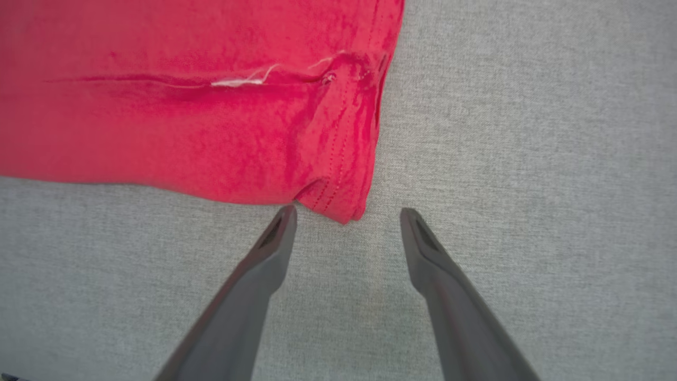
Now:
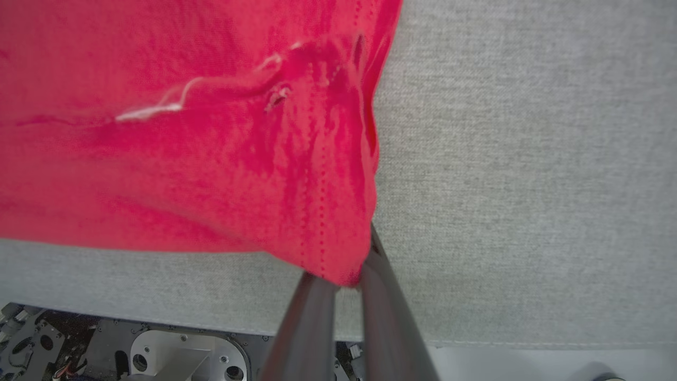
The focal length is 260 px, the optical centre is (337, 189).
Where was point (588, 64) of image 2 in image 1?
[561, 259]
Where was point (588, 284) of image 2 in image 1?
out of view
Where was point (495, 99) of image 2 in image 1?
[495, 280]
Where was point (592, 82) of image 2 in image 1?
[564, 271]
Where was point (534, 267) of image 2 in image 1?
out of view
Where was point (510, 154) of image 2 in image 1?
[507, 319]
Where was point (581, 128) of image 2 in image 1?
[558, 303]
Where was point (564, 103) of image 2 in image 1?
[544, 285]
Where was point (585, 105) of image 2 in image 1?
[560, 287]
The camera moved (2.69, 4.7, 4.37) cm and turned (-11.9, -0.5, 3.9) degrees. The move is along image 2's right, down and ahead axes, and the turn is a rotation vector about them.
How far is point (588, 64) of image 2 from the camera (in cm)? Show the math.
Same point in image 1: (561, 259)
Lens distortion: too large to triangulate
Estimated depth ≈ 9.1 cm
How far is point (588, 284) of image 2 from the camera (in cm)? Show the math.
Same point in image 1: out of view, so can't triangulate
Estimated depth ≈ 10.9 cm
